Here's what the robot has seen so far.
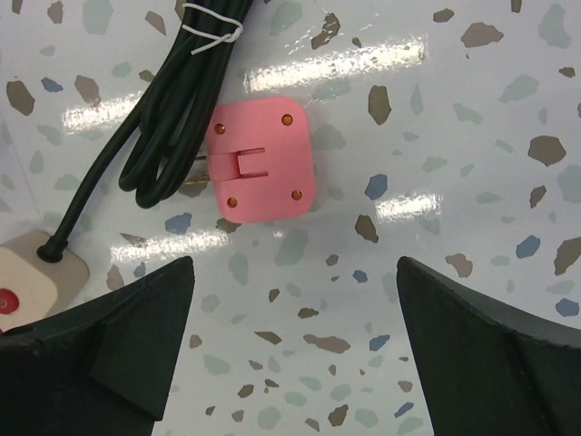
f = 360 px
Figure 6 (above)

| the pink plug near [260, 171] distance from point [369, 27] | 9.5 cm |
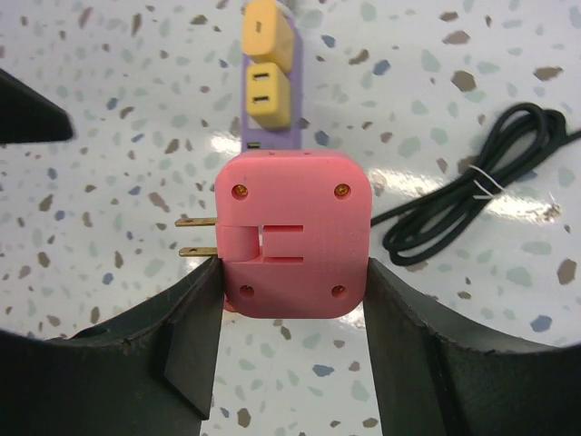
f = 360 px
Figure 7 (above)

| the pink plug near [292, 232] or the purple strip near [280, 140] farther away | the purple strip |
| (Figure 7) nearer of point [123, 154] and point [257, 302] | point [257, 302] |
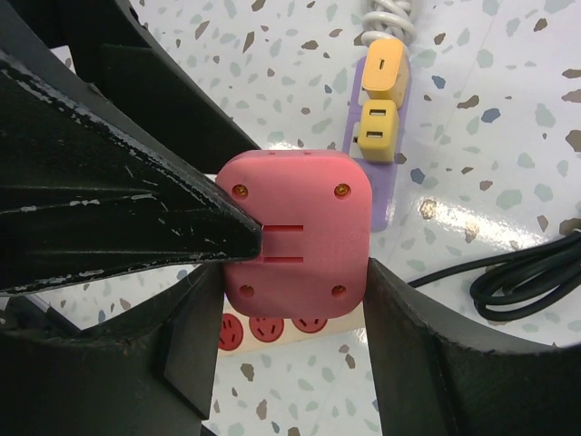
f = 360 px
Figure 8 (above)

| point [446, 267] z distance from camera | 31.9 cm |
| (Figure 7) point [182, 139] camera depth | 37.3 cm |
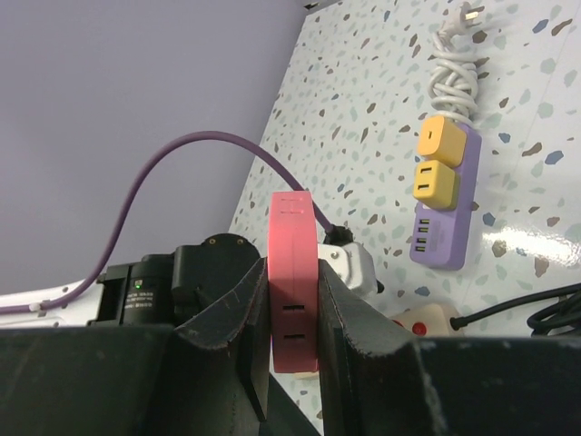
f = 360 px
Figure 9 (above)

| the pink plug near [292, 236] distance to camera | 11.7 cm |
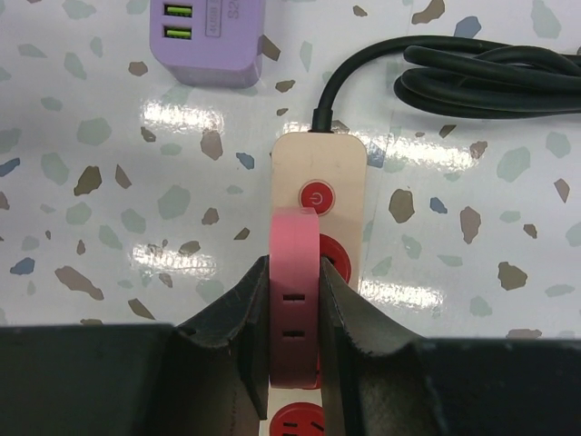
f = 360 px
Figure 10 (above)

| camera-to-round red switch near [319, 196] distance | 17.0 cm |
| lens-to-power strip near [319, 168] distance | 17.0 cm |
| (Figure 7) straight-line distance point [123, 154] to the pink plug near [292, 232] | 33.6 cm |
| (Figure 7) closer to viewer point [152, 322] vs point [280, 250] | point [152, 322] |
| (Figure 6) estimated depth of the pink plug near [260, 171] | 19.4 cm |
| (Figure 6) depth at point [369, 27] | 18.6 cm |
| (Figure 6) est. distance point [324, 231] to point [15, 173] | 19.1 cm |
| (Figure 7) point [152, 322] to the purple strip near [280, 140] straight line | 25.1 cm |
